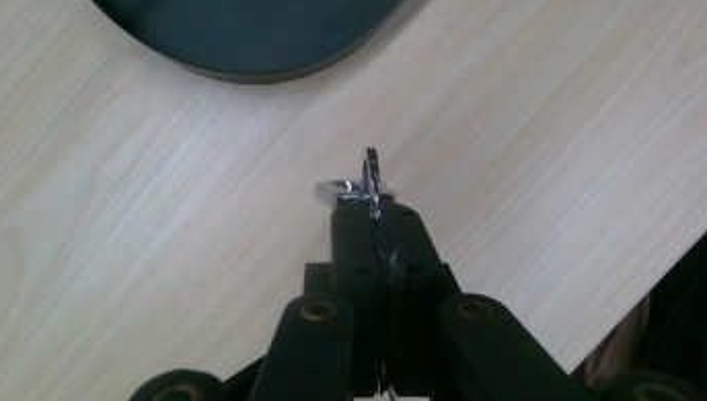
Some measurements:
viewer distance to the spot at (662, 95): 8.9 in
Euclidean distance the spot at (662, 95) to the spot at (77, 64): 10.8 in
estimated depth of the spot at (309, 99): 8.1 in
